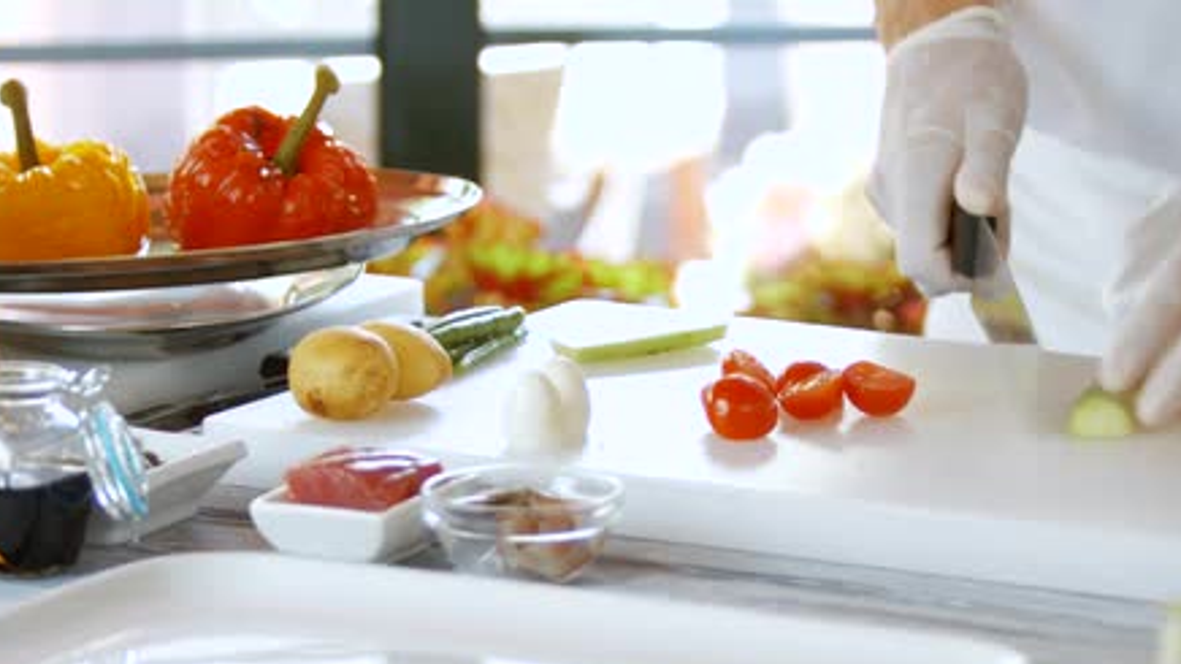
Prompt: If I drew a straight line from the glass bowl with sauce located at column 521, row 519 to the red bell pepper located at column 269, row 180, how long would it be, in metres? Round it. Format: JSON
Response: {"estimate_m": 0.4}

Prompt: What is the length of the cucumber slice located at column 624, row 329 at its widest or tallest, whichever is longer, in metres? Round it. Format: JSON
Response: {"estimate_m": 0.1}

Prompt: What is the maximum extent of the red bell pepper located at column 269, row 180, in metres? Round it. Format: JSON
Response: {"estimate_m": 0.1}

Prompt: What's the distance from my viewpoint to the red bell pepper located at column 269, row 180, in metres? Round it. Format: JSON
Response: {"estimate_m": 1.9}

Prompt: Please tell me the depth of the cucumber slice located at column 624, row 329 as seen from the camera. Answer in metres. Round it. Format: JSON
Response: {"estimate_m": 2.0}

